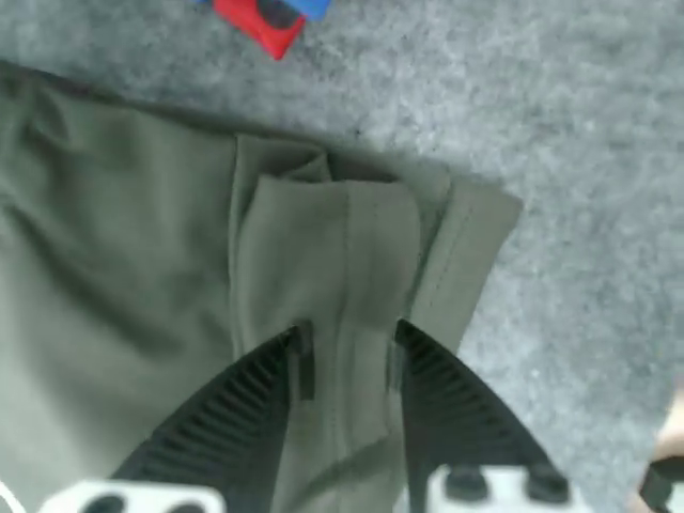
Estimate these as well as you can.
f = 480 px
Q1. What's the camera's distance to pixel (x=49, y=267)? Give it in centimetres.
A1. Approximately 12.5 cm.

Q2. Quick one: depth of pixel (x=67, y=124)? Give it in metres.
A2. Approximately 0.117 m.

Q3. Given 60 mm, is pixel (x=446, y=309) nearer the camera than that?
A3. No.

